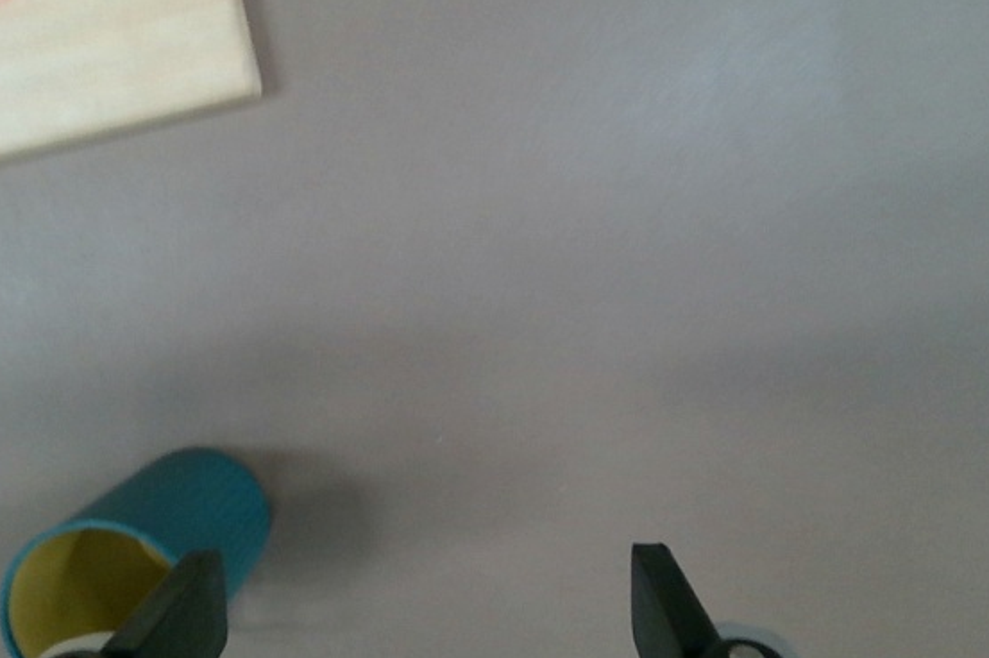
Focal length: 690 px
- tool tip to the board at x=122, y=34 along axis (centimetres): 17
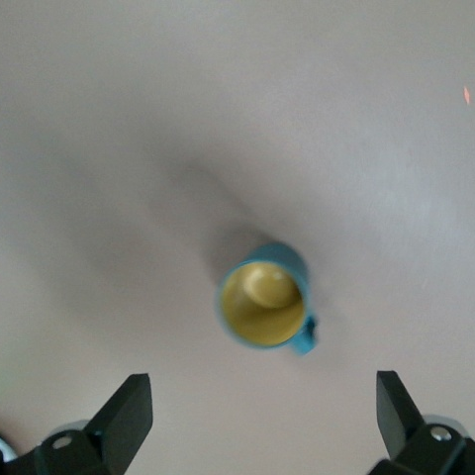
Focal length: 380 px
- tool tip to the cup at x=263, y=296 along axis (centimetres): 24
